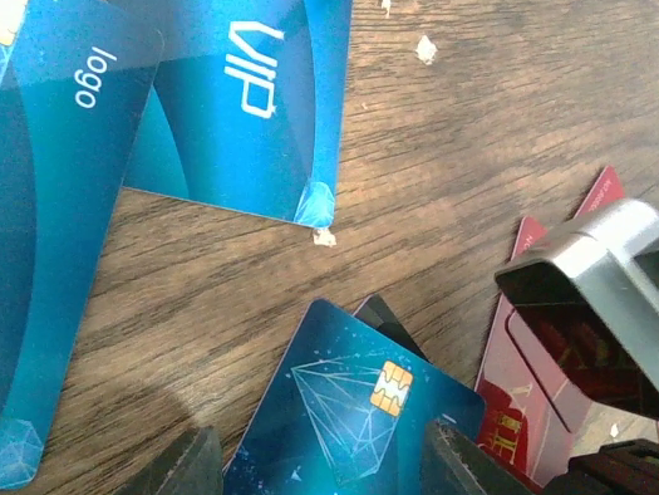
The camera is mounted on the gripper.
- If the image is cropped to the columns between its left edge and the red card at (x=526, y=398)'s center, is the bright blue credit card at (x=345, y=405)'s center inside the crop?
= yes
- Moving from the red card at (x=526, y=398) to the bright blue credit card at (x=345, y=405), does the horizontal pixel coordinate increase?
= no
